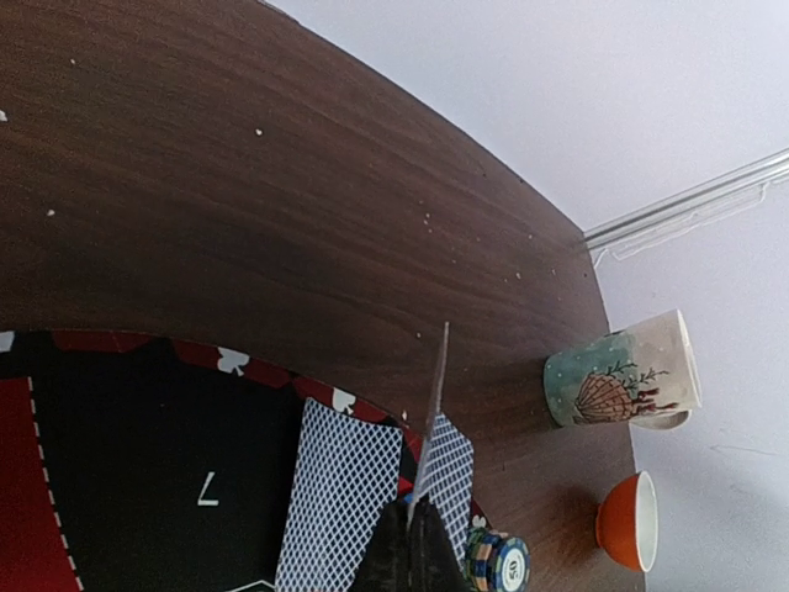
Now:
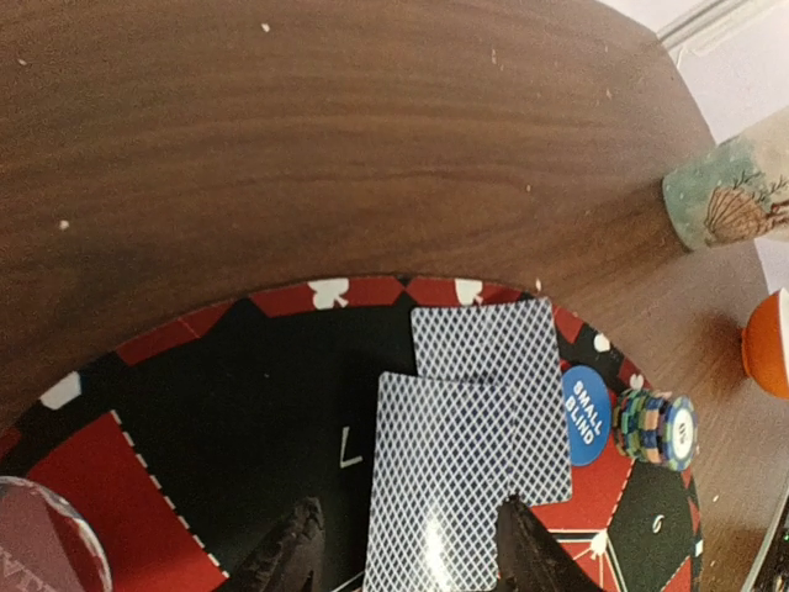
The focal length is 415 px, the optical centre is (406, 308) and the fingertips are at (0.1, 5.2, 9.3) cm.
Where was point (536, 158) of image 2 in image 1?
[433, 313]
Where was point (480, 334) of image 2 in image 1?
[343, 438]
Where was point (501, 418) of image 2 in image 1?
[344, 511]
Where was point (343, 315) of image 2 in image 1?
[237, 382]
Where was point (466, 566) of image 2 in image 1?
out of view
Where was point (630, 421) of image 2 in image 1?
[465, 550]
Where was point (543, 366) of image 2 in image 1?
[383, 480]
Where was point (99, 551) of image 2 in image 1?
out of view
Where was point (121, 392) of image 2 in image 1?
[42, 366]
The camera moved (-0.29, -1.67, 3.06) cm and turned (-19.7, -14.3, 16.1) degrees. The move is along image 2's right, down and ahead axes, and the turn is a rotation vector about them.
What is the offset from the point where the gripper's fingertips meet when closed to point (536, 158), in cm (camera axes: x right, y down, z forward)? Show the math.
Same point in image 1: (433, 313)
Lens distortion: too large to triangulate
Estimated depth ≈ 21.7 cm
Right of the camera ≈ 7.4 cm
Down from the camera ≈ -8.5 cm
Offset = (right, down, depth) - fingertips = (7.4, -8.5, 21.7) - (0.1, 5.2, 9.3) = (7.3, -13.7, 12.4) cm
Would the fingertips close on that exact spot? no
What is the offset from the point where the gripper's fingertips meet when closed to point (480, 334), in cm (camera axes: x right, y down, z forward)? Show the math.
Same point in image 1: (343, 438)
Lens distortion: too large to triangulate
Estimated depth ≈ 16.1 cm
Right of the camera = (x - centre x) · depth / focal length = (480 - 406) · 16.1 / 415 = 2.9 cm
Down from the camera = (y - centre y) · depth / focal length = (334 - 308) · 16.1 / 415 = 1.0 cm
Offset = (right, down, depth) - fingertips = (2.9, 1.0, 16.1) - (0.1, 5.2, 9.3) = (2.8, -4.2, 6.8) cm
Would the fingertips close on that exact spot? no
